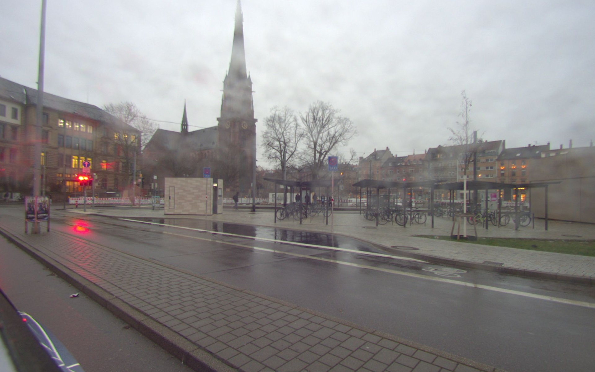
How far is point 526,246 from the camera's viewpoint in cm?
1080

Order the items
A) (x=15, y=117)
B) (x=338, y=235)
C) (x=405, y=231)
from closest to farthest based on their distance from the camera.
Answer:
(x=338, y=235) < (x=405, y=231) < (x=15, y=117)

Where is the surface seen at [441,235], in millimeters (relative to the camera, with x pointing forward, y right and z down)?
(14415, 6915, 2268)

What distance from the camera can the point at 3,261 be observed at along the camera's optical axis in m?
6.83

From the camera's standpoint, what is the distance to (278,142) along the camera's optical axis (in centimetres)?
6998

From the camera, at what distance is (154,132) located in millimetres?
67887

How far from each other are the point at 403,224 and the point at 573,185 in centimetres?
1250

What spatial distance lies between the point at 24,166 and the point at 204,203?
55873 millimetres

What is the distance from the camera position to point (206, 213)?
76.2 feet

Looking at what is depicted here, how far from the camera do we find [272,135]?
6823 centimetres

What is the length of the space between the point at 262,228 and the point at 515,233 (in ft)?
40.2

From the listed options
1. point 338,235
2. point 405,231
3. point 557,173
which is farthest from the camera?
point 557,173

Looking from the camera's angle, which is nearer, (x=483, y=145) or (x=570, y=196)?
(x=483, y=145)

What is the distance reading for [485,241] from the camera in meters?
12.0

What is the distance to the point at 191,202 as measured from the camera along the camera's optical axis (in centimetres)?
2337

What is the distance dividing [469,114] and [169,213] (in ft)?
67.2

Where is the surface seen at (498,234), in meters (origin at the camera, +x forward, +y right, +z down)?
(14.74, 9.80, 2.28)

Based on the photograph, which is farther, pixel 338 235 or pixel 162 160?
pixel 162 160

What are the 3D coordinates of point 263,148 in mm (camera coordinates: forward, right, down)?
(63554, -6046, -7299)

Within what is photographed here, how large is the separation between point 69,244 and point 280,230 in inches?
315

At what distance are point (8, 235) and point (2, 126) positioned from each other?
6981 centimetres

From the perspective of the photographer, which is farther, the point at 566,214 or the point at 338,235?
the point at 566,214

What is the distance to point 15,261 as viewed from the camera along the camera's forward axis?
22.5 ft
